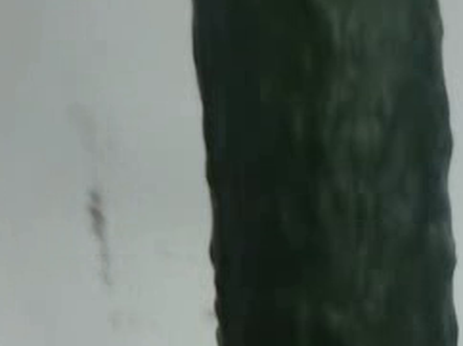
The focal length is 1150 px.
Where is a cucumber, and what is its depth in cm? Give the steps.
Pixel: (318, 31)
Edge pixels: (210, 254), (450, 234)
Size in pixels = √((450 − 210)² + (254 − 234)²) = 241 px
Physical size ≈ 3.0 cm
Distance from the camera = focal length × physical size / size in pixels = 1150 × 3.0 / 241 = 14.3 cm
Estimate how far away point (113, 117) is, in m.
0.44
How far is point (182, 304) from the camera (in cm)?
41.5
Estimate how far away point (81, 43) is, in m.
0.45
